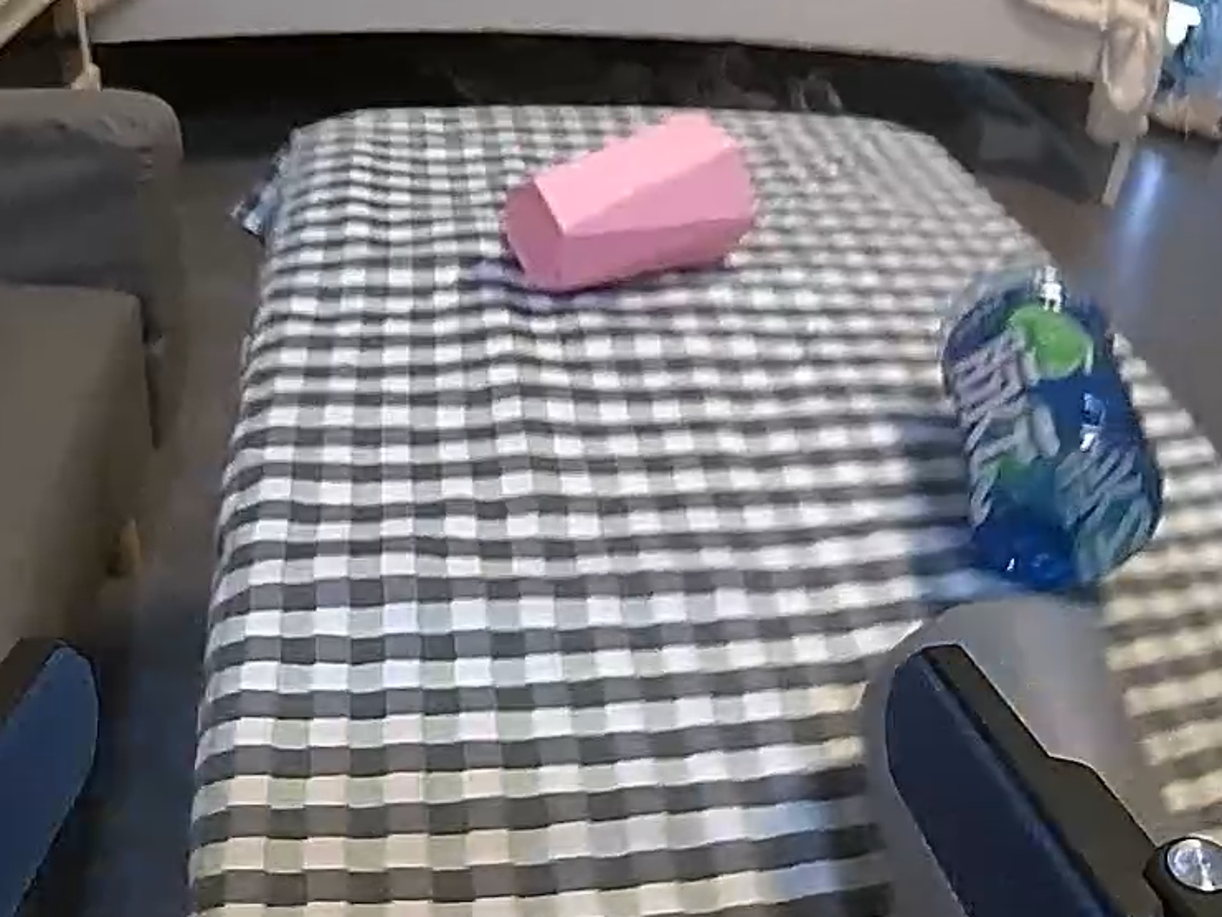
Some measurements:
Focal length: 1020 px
If you flipped this picture across its horizontal axis, on which side of the pink block near (x=658, y=202) would the blue packet near (x=1062, y=471) be: left or right?
Answer: right
In the camera image, is it false that the pink block near (x=658, y=202) isn't on the blue packet near (x=1062, y=471)'s left?
Answer: yes
Is `depth(the blue packet near (x=1062, y=471)) - depth(the pink block near (x=658, y=202))` positive or negative?
Answer: negative
Suppose the gripper picks items starting from the bottom of the frame and working up. Which of the blue packet near (x=1062, y=471) or the pink block near (x=658, y=202) does it pick second?
Answer: the pink block
If both were identical tools, which would look larger to this wrist camera, the pink block near (x=658, y=202) or the blue packet near (x=1062, y=471)?
Answer: the blue packet
